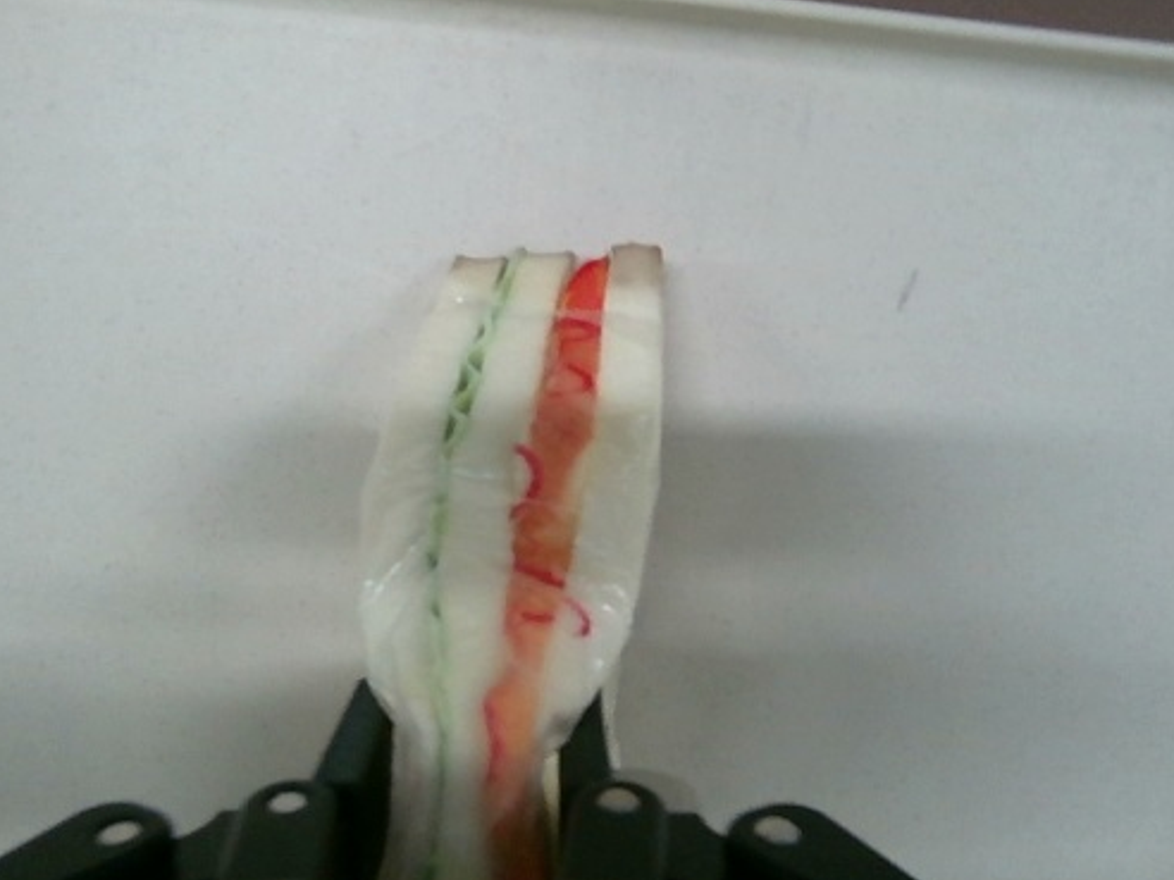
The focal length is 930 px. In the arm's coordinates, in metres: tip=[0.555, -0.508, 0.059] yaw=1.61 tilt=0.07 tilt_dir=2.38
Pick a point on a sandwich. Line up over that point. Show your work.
Sandwich: pixel (509, 540)
Spot straight below the gripper: (482, 728)
Gap right in the picture ≈ 0.005 m
Gap up in the picture ≈ 0.038 m
Picture right, in the arm's axes = (cos(yaw), sin(yaw)) = (cos(1.61), sin(1.61)) = (-0.039, 0.999)
Picture up, in the arm's axes = (-sin(yaw), cos(yaw)) = (-0.999, -0.039)
Move = gap right · picture right + gap up · picture up = 0.005 · (-0.039, 0.999) + 0.038 · (-0.999, -0.039) = (-0.038, 0.004) m
New position = tip + move = (0.555, -0.508) + (-0.038, 0.004) = (0.517, -0.504) m
Length of the move = √((-0.038)² + 0.004²) = 0.038 m
Lined up to begin with (within 0.02 m)? 0.038 ≥ 0.02, so no
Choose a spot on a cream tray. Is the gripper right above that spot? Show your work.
Cream tray: pixel (68, 325)
Spot straight below the gripper: (482, 728)
Gap right in the picture ≈ -0.090 m
Gap up in the picture ≈ 0.073 m
Picture right, in the arm's axes = (cos(yaw), sin(yaw)) = (cos(1.61), sin(1.61)) = (-0.039, 0.999)
Picture up, in the arm's axes = (-sin(yaw), cos(yaw)) = (-0.999, -0.039)
Move = gap right · picture right + gap up · picture up = -0.090 · (-0.039, 0.999) + 0.073 · (-0.999, -0.039) = (-0.069, -0.093) m
New position = tip + move = (0.555, -0.508) + (-0.069, -0.093) = (0.486, -0.601) m
Length of the move = √((-0.069)² + (-0.093)²) = 0.116 m
Lined up (within 0.02 m)? 0.116 ≥ 0.02, so no
